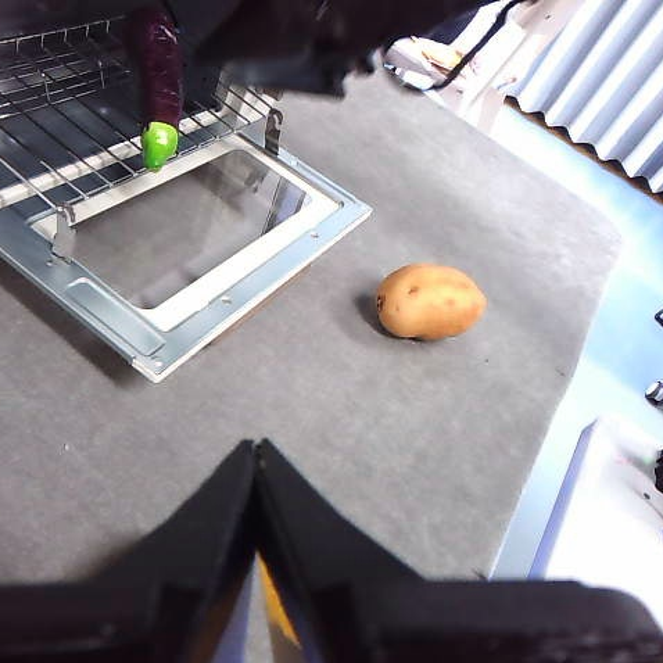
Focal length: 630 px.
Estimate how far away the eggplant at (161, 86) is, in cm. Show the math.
Physical size: about 3.3 cm
Edge pixels: (141, 90), (182, 83)
Size in the image = sqrt((182 - 141)^2 + (90 - 83)^2) = 42 px
Depth = focal length * physical size / size in the image = 630 * 3.3 / 42 = 49.5 cm
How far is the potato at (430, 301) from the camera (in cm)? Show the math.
Physical size: about 9.1 cm
Edge pixels: (376, 301), (486, 301)
Size in the image = 486 - 376 = 110 px
Depth = focal length * physical size / size in the image = 630 * 9.1 / 110 = 52.1 cm
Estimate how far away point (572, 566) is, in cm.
43.2
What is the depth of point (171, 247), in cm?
51.0
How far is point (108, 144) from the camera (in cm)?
50.9
